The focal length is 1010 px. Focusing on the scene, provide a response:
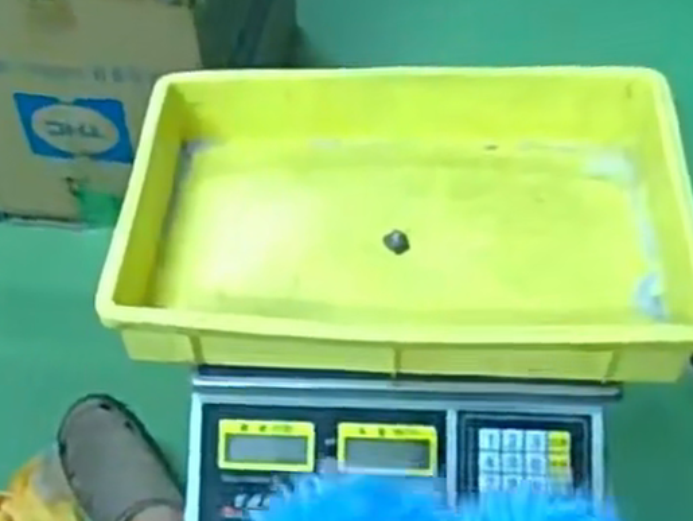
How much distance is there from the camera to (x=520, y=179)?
73.7cm

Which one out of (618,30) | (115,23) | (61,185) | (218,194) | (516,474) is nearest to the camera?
(516,474)

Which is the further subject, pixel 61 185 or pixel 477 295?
pixel 61 185

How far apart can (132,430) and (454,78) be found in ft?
1.699

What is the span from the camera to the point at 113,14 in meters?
1.175

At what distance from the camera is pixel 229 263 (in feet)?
2.242

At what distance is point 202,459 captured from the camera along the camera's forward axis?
0.648 m

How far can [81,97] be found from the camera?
1.239 metres

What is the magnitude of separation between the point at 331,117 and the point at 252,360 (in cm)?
21.5

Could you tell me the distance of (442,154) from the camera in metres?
0.758

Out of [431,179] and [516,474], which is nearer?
[516,474]

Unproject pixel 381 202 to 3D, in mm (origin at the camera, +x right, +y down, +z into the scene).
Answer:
(24, -41, 721)

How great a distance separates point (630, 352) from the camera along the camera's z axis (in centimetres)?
59.9

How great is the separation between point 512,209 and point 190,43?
1.995 ft

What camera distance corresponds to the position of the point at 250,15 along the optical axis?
1.387 meters

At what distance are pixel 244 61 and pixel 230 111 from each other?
656 millimetres

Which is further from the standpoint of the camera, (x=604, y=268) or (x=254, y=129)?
(x=254, y=129)

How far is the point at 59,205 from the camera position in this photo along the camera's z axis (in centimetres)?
138.6

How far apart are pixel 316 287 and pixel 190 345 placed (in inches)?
3.94

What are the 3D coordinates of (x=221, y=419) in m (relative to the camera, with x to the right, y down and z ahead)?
(-0.081, 0.103, 0.650)

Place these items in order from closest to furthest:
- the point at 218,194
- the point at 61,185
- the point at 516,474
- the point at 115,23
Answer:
the point at 516,474
the point at 218,194
the point at 115,23
the point at 61,185

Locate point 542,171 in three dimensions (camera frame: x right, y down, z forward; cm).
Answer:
(13.9, -6.3, 74.2)

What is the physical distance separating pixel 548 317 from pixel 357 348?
127mm
